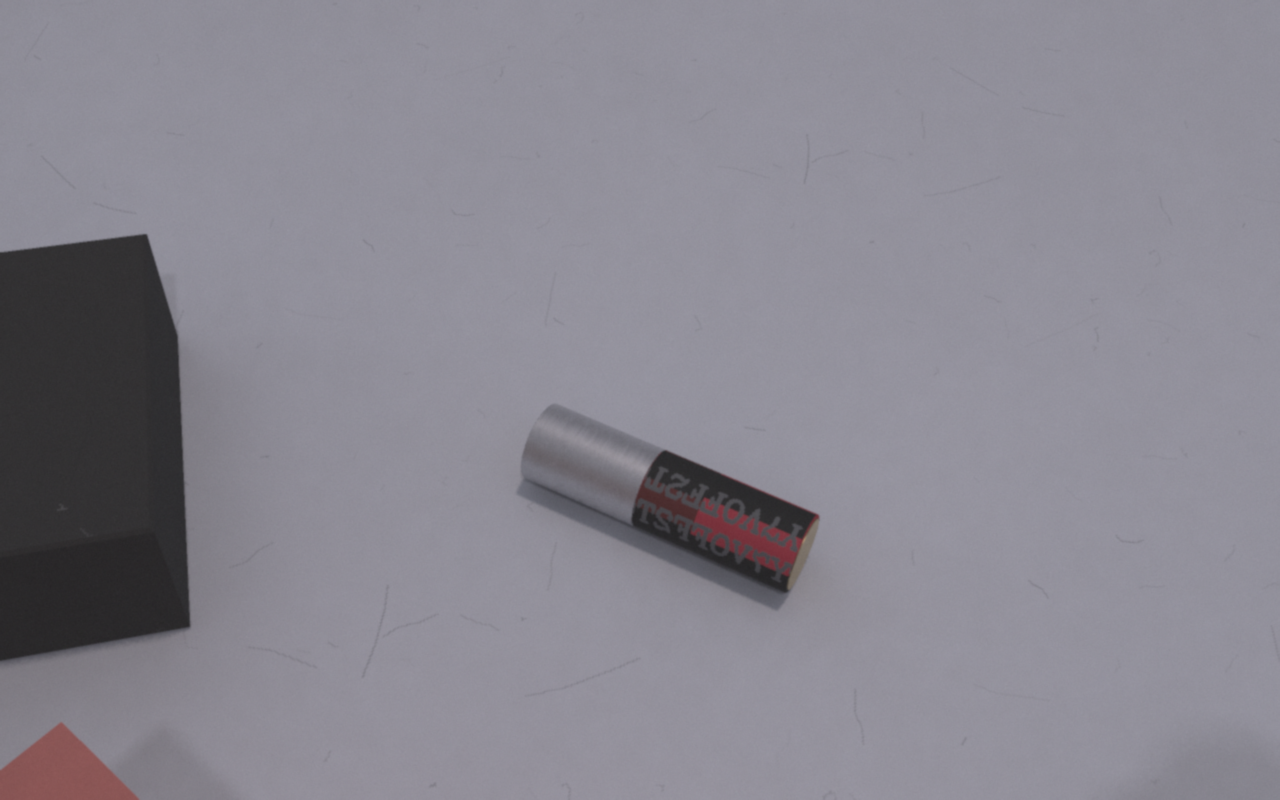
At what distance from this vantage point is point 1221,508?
0.324 m

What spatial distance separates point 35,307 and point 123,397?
35 millimetres

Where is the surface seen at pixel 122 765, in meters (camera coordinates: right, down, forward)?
(-0.100, 0.071, 0.271)

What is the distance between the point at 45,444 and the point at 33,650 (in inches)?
1.69

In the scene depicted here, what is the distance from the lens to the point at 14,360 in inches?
11.44

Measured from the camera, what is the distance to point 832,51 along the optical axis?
0.436m

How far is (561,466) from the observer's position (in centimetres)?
30.6

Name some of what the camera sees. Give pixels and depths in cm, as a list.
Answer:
- battery [670, 496]: 29.8 cm

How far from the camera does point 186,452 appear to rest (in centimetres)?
32.2

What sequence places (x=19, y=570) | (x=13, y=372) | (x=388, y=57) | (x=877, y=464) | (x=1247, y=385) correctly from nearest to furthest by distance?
(x=19, y=570), (x=13, y=372), (x=877, y=464), (x=1247, y=385), (x=388, y=57)

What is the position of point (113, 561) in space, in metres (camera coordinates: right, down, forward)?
(-0.101, 0.031, 0.269)

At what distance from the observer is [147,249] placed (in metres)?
0.315

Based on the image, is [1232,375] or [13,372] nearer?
[13,372]

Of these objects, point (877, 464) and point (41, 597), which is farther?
point (877, 464)

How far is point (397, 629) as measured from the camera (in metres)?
0.293

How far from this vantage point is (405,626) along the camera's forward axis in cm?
29.4

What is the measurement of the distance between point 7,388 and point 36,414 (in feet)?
0.034

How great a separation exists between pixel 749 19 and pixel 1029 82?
9.0 cm
